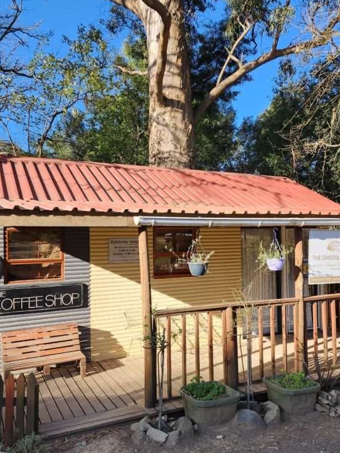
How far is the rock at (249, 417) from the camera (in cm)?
477.0
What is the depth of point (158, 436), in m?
4.355
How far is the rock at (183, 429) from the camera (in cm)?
450.4
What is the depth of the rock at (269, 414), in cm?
487.9
